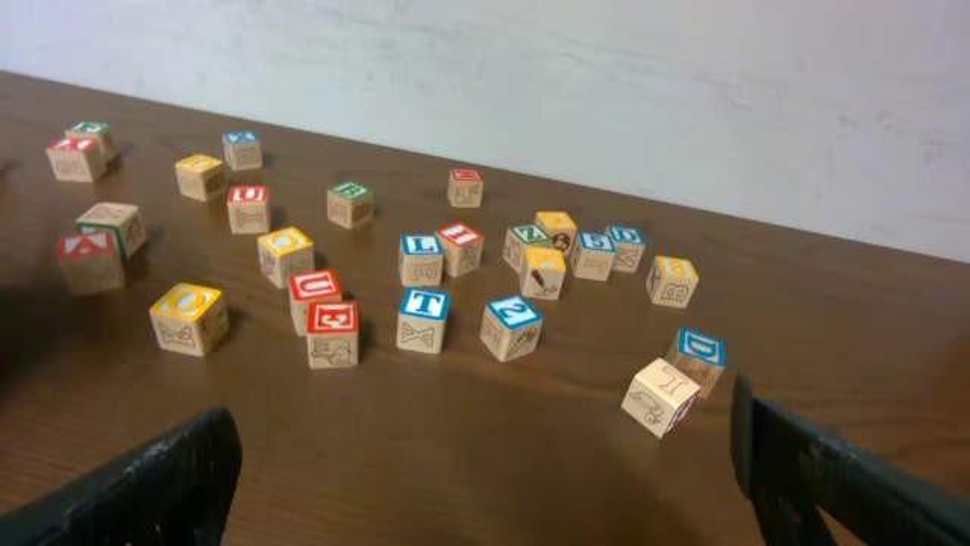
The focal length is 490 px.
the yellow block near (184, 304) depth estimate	29.0cm
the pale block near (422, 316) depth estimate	31.0cm
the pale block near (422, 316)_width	2.9cm
